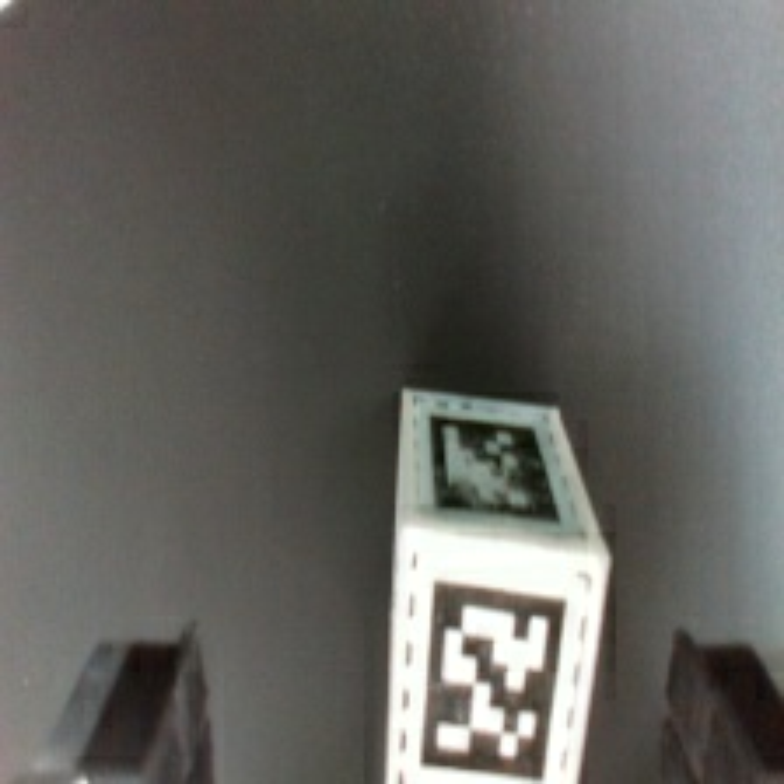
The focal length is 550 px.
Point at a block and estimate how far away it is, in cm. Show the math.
Position in the image: (502, 561)
Endpoints: (393, 585), (602, 594)
Span in pixels = sqrt((602 - 393)^2 + (594 - 585)^2) = 209 px
Physical span ≈ 3.1 cm
Distance from the camera = focal length * physical span / span in pixels = 550 * 3.1 / 209 = 8.2 cm
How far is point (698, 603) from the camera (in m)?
0.119
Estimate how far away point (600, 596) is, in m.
0.083
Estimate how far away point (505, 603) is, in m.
0.084
